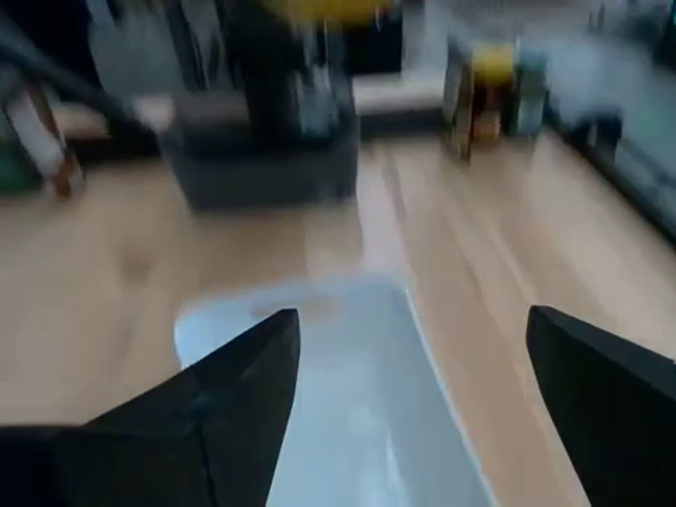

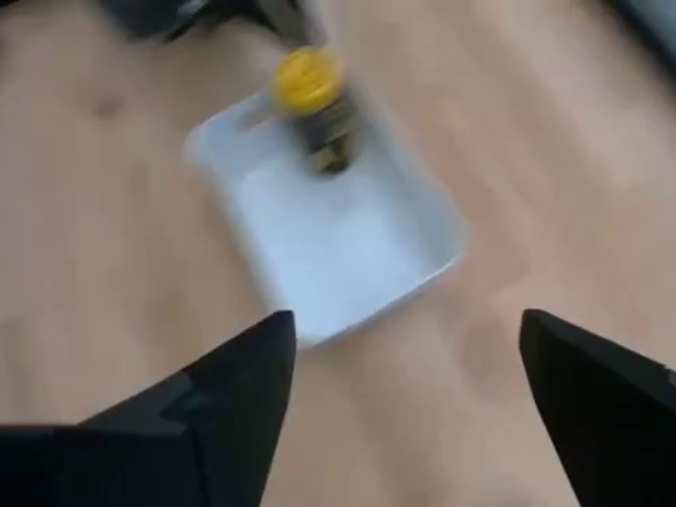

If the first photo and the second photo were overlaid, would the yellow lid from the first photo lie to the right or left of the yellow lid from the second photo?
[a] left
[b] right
b
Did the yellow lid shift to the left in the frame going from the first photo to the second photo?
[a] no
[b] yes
b
